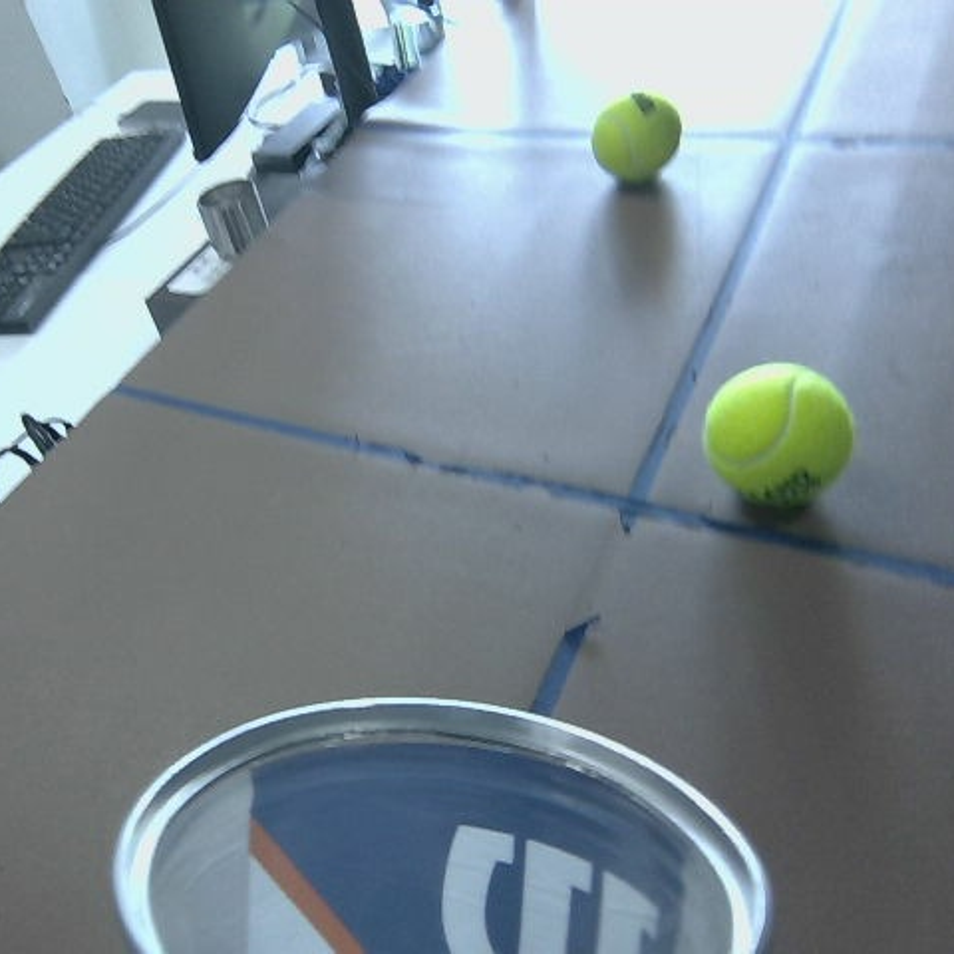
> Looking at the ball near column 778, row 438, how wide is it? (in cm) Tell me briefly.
The real width of the ball near column 778, row 438 is roughly 6.9cm.
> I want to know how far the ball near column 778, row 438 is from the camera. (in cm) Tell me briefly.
The distance between the lens and the ball near column 778, row 438 is 44.1cm.
